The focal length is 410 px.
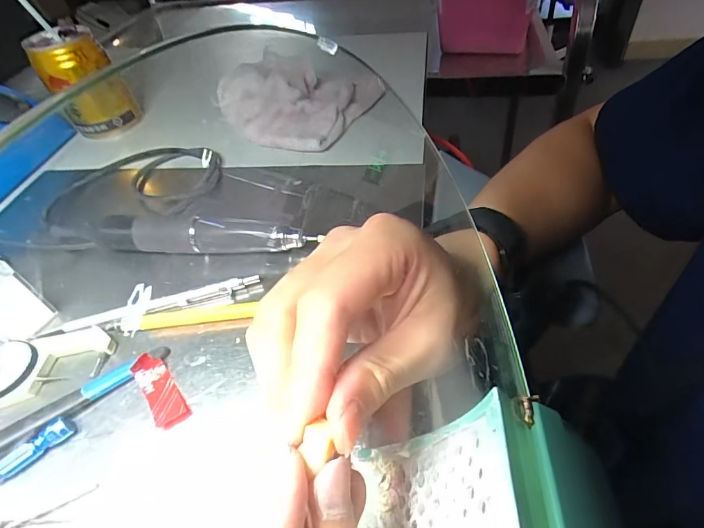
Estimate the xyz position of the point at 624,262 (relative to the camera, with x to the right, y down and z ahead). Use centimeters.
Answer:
(23.1, -0.1, 32.7)

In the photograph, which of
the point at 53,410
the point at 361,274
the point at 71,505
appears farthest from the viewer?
the point at 53,410

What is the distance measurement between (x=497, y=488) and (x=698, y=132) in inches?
12.05

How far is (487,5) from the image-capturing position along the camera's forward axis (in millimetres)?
726

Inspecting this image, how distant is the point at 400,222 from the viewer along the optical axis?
6.42 inches

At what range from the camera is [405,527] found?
162 mm

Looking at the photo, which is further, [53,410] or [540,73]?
[540,73]

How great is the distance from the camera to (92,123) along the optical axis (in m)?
0.428

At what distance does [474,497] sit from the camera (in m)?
0.133

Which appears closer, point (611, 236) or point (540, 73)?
point (611, 236)

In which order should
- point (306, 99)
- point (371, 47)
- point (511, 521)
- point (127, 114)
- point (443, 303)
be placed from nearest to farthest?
point (511, 521) < point (443, 303) < point (306, 99) < point (127, 114) < point (371, 47)

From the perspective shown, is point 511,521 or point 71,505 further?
point 71,505

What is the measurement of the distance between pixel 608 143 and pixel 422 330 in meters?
0.258

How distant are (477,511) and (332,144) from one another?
1.081 ft

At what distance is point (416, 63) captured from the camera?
639mm

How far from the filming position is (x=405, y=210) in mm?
417

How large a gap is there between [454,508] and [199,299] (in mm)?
201

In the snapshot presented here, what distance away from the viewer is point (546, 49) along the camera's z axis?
0.705 m

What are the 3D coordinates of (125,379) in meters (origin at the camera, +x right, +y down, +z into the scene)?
(-0.126, 0.065, 0.243)

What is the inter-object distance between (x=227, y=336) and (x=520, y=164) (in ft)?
0.812

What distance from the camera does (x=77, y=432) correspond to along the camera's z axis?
23.1 centimetres

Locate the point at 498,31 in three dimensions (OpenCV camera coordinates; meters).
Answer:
(0.295, -0.465, 0.797)

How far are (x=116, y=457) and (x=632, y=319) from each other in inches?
14.79
